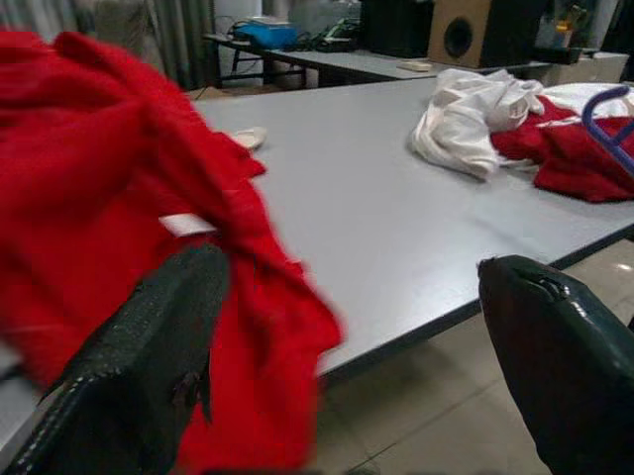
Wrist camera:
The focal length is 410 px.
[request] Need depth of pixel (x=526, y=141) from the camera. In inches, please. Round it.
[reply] The camera is 19 inches from pixel (x=526, y=141).
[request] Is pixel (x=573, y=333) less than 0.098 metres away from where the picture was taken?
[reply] Yes
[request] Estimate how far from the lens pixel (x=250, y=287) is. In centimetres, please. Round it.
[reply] I'd say 25 centimetres.
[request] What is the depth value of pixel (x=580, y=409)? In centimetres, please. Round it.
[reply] Looks like 6 centimetres.
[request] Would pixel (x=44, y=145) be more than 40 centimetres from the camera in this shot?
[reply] No
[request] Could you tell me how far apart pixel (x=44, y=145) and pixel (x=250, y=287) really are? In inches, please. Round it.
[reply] About 5 inches, straight-line.
